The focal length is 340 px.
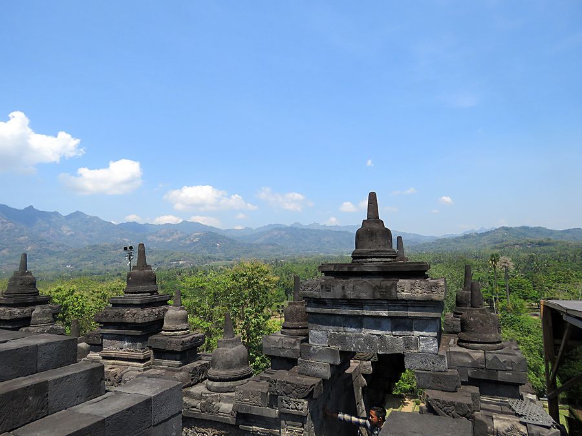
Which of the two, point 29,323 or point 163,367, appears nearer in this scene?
point 163,367

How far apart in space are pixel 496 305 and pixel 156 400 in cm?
6153

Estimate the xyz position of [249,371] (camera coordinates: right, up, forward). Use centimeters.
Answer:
(-96, -353, 780)

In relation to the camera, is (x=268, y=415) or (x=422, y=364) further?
(x=268, y=415)

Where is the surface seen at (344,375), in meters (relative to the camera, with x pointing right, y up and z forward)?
(1.14, -3.36, 7.24)

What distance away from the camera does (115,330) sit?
9.06 m

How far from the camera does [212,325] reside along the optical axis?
29.8 meters

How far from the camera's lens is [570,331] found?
25.1ft

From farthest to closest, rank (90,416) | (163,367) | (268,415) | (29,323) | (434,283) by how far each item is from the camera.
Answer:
(29,323), (163,367), (268,415), (434,283), (90,416)

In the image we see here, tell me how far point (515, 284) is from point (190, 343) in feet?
259

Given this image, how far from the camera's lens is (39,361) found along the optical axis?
3.72 m

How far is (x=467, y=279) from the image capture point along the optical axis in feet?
33.8

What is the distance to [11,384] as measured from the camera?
3301 millimetres

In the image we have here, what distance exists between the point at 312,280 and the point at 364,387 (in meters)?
4.09

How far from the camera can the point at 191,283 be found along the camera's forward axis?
32438 mm

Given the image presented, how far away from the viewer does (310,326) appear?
5770mm

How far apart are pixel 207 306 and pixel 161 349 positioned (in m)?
24.4

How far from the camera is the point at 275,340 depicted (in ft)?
22.1

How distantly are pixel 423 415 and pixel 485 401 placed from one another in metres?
3.57

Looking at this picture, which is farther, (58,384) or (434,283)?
(434,283)

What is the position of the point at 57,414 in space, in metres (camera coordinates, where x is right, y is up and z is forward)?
(-2.35, -1.97, 3.41)

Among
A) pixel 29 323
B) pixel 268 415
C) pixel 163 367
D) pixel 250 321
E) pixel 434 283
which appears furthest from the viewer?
pixel 250 321

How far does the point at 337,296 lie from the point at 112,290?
127 ft
